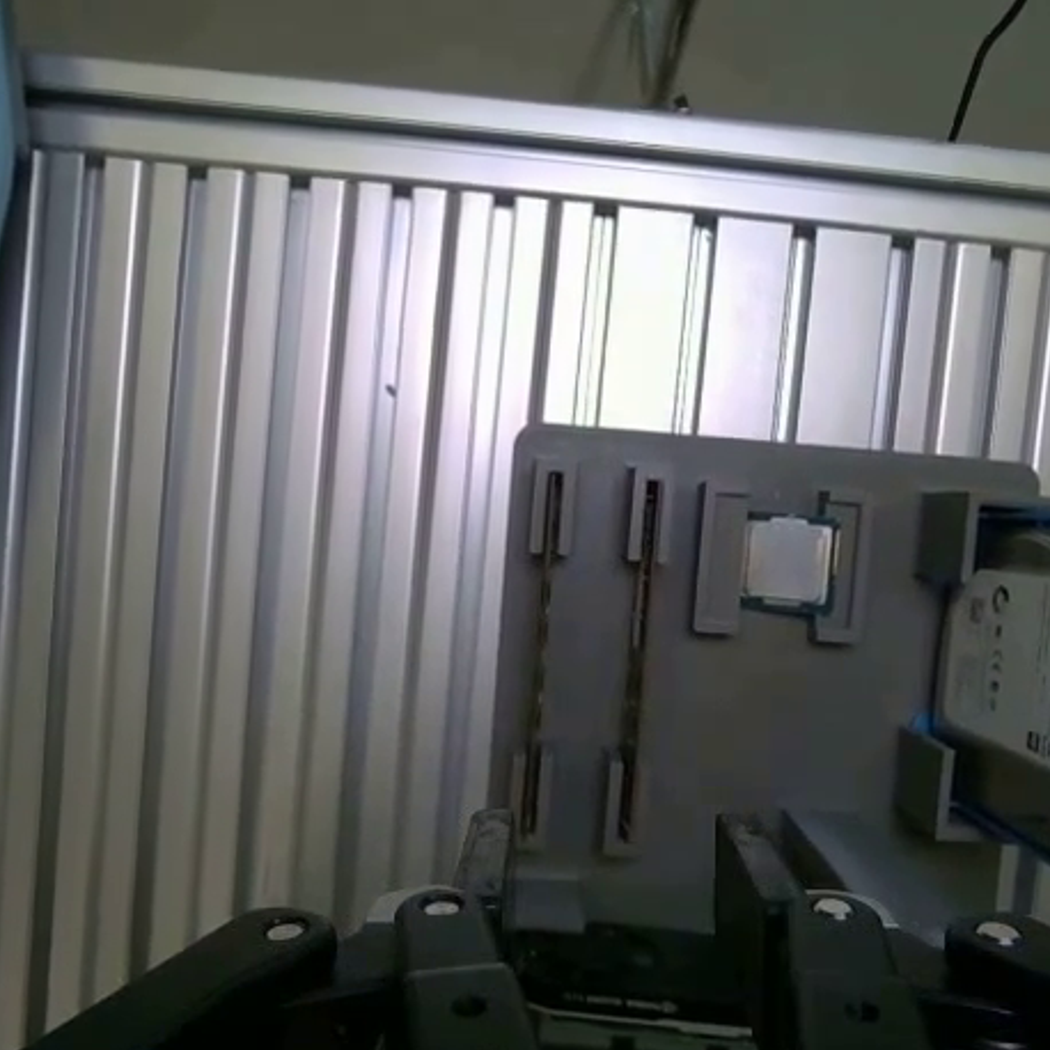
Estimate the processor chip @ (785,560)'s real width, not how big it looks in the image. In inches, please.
around 1.2 in

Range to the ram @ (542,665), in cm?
around 34.9 cm

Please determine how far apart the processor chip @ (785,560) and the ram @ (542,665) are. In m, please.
around 0.101 m

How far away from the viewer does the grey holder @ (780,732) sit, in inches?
around 14.0 in

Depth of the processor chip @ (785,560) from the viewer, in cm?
around 34.4 cm

